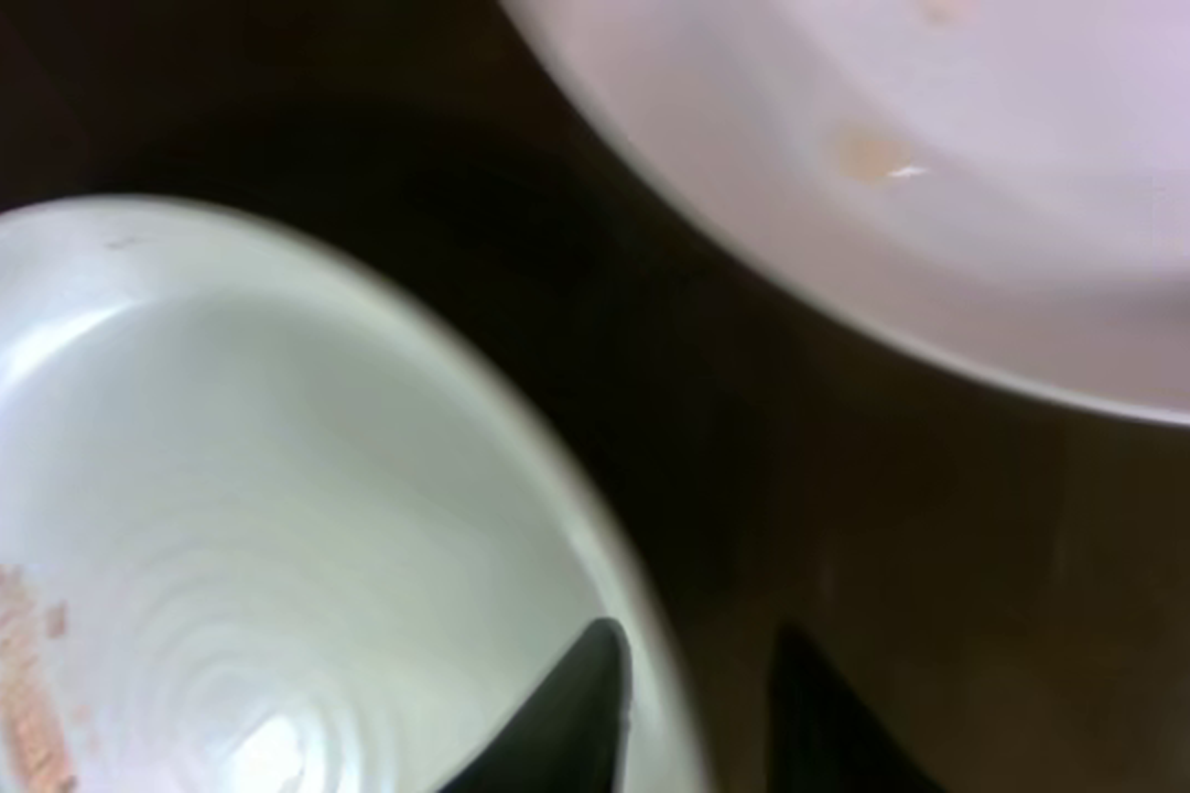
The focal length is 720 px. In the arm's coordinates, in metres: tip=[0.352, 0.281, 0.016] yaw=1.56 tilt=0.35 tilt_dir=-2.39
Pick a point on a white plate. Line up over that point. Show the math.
White plate: pixel (305, 531)
Spot straight below the gripper: (727, 579)
Gap right in the image ≈ -0.076 m
Gap up in the image ≈ 0.004 m
Image right, in the arm's axes = (cos(yaw), sin(yaw)) = (cos(1.56), sin(1.56)) = (0.011, 1.000)
Image up, in the arm's axes = (-sin(yaw), cos(yaw)) = (-1.000, 0.011)
Move = gap right × image right + gap up × image up = -0.076 × (0.011, 1.000) + 0.004 × (-1.000, 0.011) = (-0.005, -0.076) m
Target = tip + move = (0.352, 0.281) + (-0.005, -0.076) = (0.347, 0.205) m
Length of the move = √((-0.005)² + (-0.076)²) = 0.076 m
Lined up before the move (within 0.02 m)? 0.076 ≥ 0.02, so no
